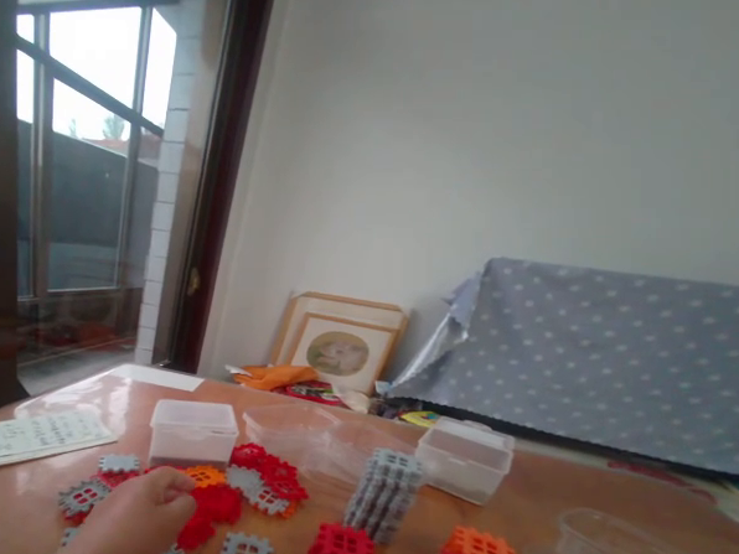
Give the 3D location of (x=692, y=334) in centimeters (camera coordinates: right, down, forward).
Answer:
(92.0, 26.3, 153.2)

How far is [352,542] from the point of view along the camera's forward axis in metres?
0.35

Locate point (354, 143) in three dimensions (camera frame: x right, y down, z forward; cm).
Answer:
(-8.7, -65.6, 175.8)

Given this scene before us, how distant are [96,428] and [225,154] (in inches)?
50.13

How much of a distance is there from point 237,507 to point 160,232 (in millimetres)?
1426

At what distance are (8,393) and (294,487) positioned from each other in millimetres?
737

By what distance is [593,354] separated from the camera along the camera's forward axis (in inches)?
59.32

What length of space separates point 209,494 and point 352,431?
0.29 m

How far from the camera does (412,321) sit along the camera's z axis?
1775 mm

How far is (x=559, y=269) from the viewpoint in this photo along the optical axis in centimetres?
148.6

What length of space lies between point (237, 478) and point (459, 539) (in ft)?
0.88

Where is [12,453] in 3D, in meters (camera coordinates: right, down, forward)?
(-0.469, 0.305, 0.372)

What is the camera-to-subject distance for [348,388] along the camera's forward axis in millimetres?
1521

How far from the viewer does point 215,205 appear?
1440 millimetres

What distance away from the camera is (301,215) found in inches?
68.70

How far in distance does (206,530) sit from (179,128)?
5.276 ft

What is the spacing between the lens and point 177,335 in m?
1.46

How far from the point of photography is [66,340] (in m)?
1.60

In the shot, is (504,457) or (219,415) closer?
(219,415)
